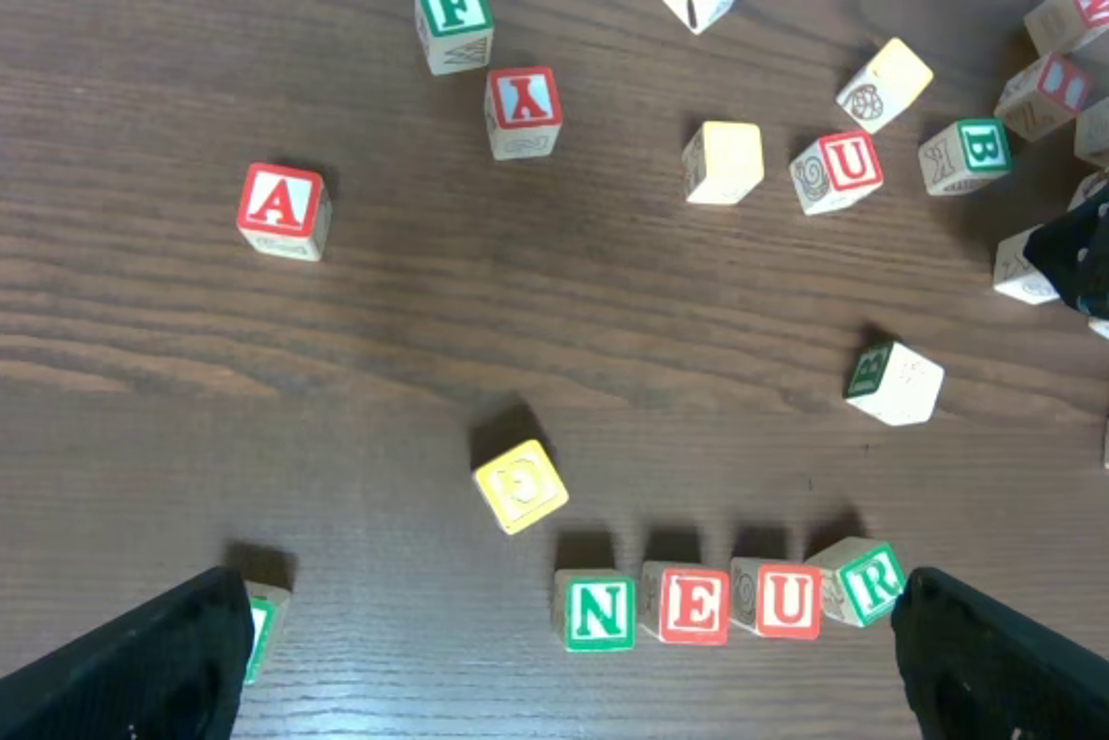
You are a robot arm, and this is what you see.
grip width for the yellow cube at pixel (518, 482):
3.1 cm
